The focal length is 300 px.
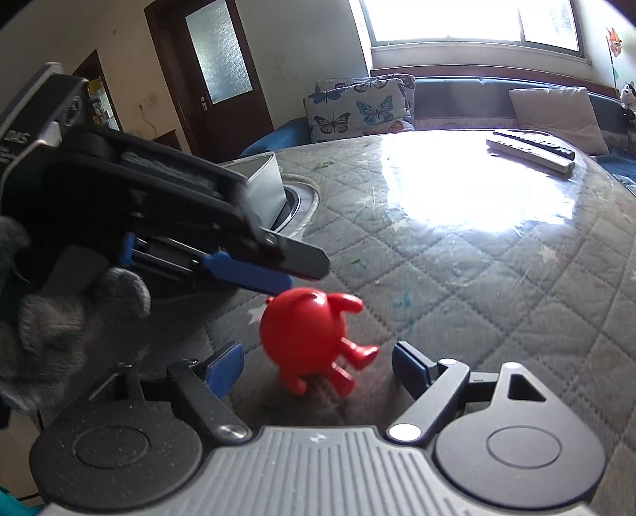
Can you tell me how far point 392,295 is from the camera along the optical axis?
0.210 m

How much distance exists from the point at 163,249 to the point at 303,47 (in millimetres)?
2063

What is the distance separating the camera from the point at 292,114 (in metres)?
1.903

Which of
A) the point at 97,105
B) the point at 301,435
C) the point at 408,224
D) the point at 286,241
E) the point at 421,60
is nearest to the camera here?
the point at 301,435

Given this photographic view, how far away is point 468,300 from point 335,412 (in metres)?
0.117

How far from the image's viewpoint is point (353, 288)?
226 millimetres

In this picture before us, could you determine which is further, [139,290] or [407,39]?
[407,39]

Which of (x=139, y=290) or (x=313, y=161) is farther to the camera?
(x=313, y=161)

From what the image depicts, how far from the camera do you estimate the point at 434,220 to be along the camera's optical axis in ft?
0.896

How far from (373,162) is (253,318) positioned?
0.327 meters

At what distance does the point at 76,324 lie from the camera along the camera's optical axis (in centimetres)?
10.1

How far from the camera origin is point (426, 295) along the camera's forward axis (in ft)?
0.661

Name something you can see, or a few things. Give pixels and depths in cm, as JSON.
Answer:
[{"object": "red toy", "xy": [306, 337], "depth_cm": 13.0}]

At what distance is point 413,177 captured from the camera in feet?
1.192

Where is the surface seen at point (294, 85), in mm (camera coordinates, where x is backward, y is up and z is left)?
(-1759, 1323, 162)

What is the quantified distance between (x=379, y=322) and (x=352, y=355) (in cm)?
7.0

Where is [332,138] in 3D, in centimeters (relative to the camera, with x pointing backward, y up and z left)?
(-153.9, 76.7, -8.0)

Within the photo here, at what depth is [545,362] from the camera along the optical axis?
0.432 feet
